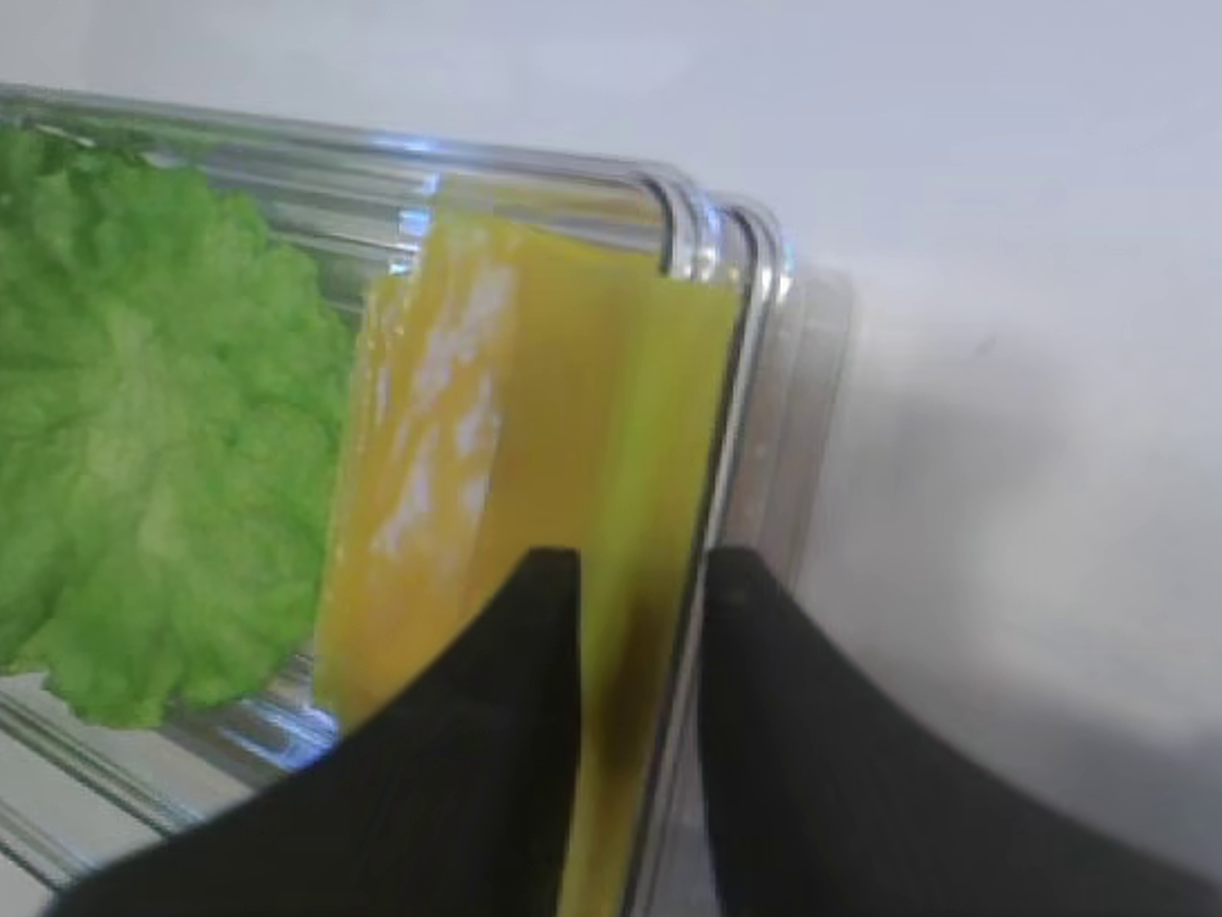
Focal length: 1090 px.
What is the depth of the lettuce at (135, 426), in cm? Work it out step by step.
True size: about 12.1 cm
Opposite edges: (135, 155), (135, 725)
Size in pixels = 725 - 155 = 570 px
Depth = focal length * true size / size in pixels = 1090 * 12.1 / 570 = 23.1 cm
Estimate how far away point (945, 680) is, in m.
0.18
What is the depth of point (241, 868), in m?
0.06
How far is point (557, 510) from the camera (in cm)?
14.9
